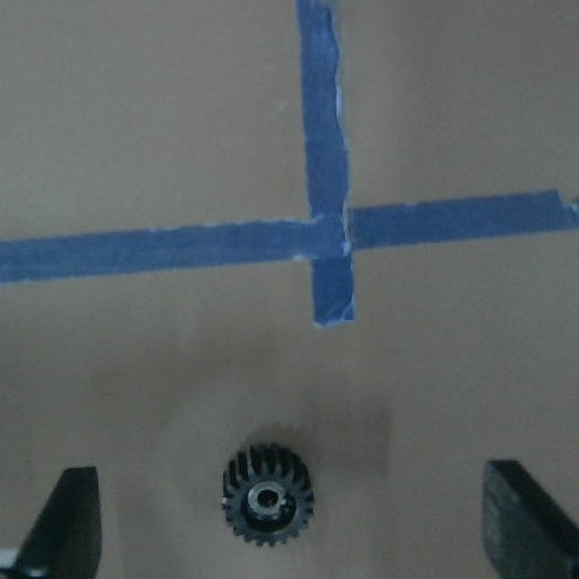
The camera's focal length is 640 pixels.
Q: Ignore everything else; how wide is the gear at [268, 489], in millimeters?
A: 22
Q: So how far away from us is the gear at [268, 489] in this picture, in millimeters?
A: 155
